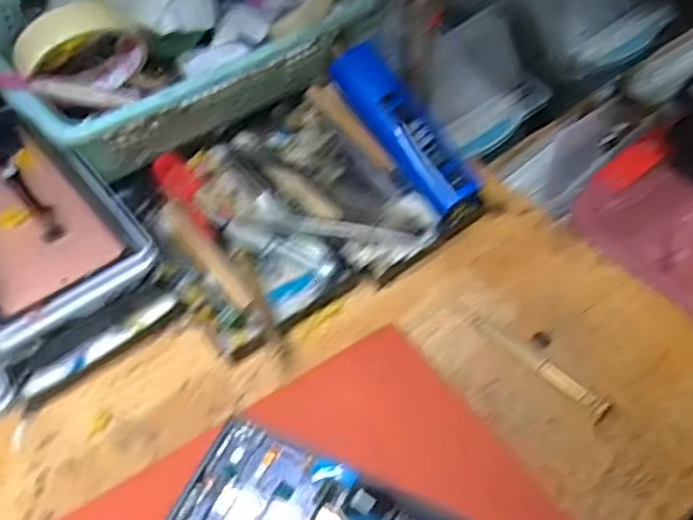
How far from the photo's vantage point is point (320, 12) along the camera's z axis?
1.719 ft

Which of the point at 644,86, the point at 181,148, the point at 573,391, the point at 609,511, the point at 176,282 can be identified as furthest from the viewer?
the point at 644,86

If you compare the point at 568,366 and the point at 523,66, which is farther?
the point at 523,66

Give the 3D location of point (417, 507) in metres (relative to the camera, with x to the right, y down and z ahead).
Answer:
(0.035, 0.122, 0.346)

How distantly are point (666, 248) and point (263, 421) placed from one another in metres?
0.315

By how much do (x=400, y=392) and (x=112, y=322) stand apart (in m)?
0.179

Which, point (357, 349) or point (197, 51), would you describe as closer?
point (357, 349)

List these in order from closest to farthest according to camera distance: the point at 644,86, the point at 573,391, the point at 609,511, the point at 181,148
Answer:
the point at 609,511 → the point at 573,391 → the point at 181,148 → the point at 644,86

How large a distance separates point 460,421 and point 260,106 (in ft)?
0.893

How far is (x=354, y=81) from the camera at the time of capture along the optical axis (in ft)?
1.574

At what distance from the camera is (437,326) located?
42.7 centimetres

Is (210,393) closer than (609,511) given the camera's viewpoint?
No

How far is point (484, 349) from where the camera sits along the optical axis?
0.417 metres

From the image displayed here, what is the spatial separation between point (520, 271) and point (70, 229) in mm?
281

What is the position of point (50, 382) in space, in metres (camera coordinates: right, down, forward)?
(-0.172, 0.071, 0.404)

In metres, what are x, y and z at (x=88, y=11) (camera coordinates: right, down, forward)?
(-0.171, -0.165, 0.460)

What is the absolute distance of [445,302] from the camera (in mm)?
437

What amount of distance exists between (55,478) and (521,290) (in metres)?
0.291

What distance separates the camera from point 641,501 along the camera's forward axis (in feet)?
1.174

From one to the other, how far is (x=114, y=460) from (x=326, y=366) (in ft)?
0.416

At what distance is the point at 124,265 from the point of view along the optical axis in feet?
1.339

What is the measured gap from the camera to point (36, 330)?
15.18 inches

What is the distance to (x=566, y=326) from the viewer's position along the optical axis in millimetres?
422
